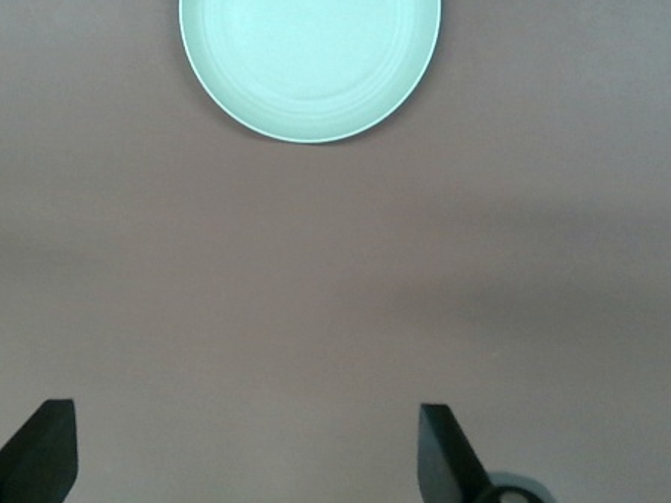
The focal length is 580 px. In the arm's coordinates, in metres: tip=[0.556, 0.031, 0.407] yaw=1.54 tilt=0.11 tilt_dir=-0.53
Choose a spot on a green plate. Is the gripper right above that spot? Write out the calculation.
Green plate: at (309, 6)
Where the gripper would land: (297, 176)
Gap right in the image ≈ 0.012 m
Gap up in the image ≈ 0.156 m
Image right, in the arm's axes = (cos(yaw), sin(yaw)) = (cos(1.54), sin(1.54)) = (0.031, 1.000)
Image up, in the arm's axes = (-sin(yaw), cos(yaw)) = (-1.000, 0.031)
Move = gap right × image right + gap up × image up = 0.012 × (0.031, 1.000) + 0.156 × (-1.000, 0.031) = (-0.156, 0.017) m
Goal = tip + move = (0.556, 0.031) + (-0.156, 0.017) = (0.400, 0.048) m
Distance to move = √((-0.156)² + 0.017²) = 0.157 m
Lined up (within 0.02 m)? 0.157 ≥ 0.02, so no
